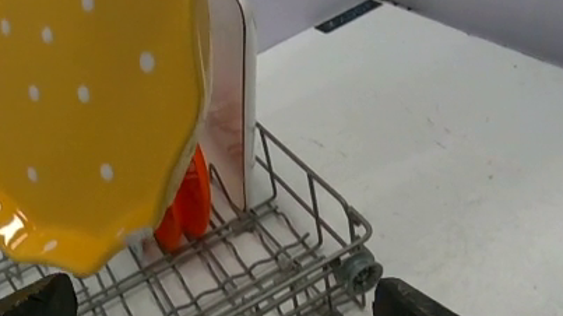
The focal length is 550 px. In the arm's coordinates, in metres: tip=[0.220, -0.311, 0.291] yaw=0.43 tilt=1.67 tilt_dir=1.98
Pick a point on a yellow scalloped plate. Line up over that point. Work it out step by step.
Yellow scalloped plate: pixel (45, 9)
Spot straight below the gripper: below the picture
Gap right in the picture ~ -0.072 m
Gap up in the picture ~ 0.132 m
Picture right, in the arm's axes = (cos(yaw), sin(yaw)) = (cos(0.43), sin(0.43)) = (0.909, 0.417)
Picture up, in the arm's axes = (-sin(yaw), cos(yaw)) = (-0.417, 0.909)
Move = gap right * picture right + gap up * picture up = -0.072 * (0.909, 0.417) + 0.132 * (-0.417, 0.909) = (-0.120, 0.090) m
New position = tip + move = (0.220, -0.311) + (-0.120, 0.090) = (0.100, -0.221) m
Length of the move = sqrt((-0.120)**2 + 0.090**2) = 0.150 m
Lined up before the move (within 0.02 m)? 0.150 >= 0.02, so no
